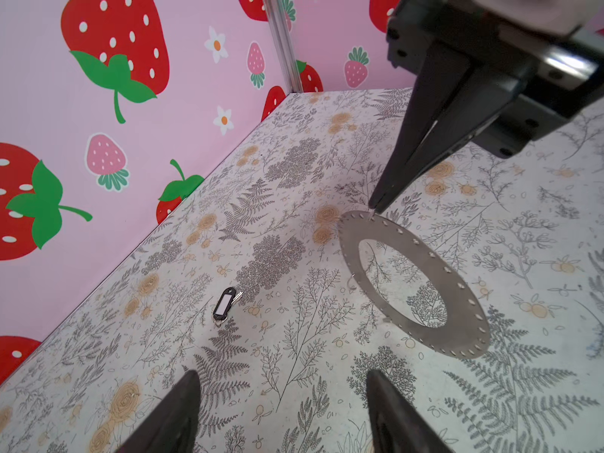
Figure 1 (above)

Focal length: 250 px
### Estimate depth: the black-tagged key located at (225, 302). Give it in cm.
35.1 cm

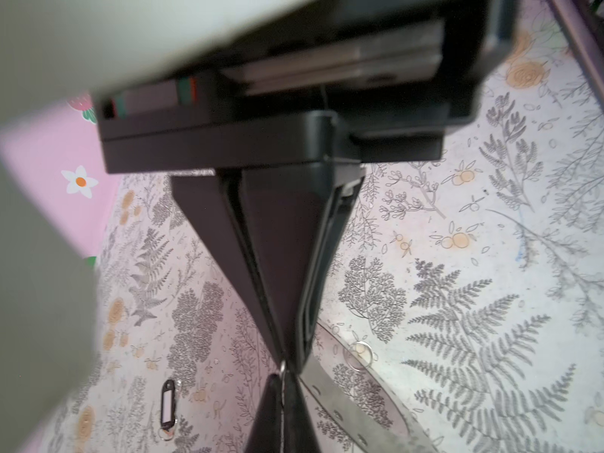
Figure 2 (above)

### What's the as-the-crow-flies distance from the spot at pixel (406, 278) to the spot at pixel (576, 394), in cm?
11.7 cm

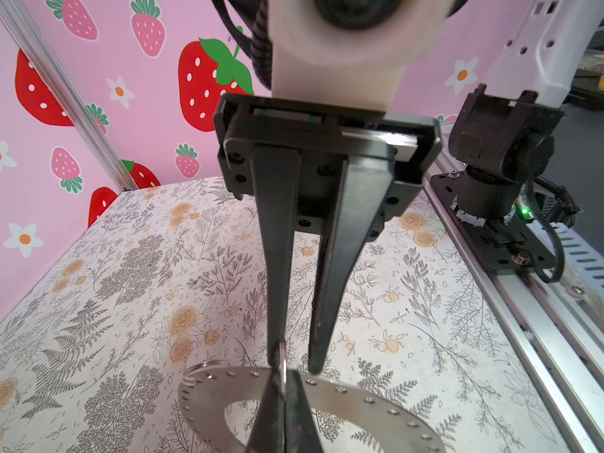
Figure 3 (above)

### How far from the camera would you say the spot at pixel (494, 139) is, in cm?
29.0 cm

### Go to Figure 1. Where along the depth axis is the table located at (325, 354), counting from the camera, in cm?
27.8 cm

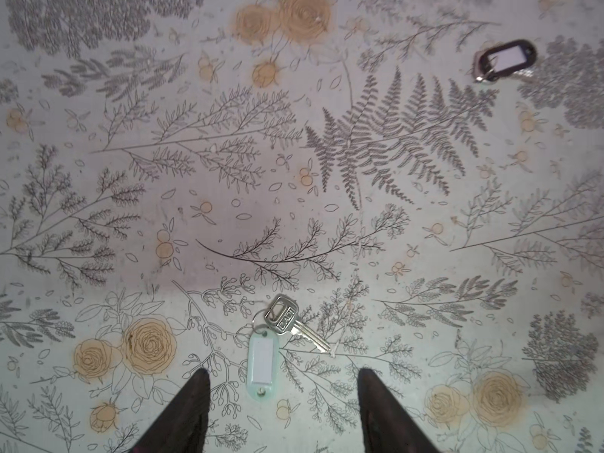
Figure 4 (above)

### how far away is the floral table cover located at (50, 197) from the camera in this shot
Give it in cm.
17.6 cm

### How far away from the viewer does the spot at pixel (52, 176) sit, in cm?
17.8 cm

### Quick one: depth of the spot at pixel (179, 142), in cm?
18.9 cm

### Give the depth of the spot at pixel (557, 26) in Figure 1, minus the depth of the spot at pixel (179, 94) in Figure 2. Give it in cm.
5.7 cm

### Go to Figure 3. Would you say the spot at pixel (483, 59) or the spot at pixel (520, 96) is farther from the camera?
the spot at pixel (483, 59)

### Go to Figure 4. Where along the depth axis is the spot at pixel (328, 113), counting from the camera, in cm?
20.2 cm

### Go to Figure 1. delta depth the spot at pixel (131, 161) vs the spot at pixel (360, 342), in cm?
21.7 cm

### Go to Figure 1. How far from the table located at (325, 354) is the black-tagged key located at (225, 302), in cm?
15.7 cm

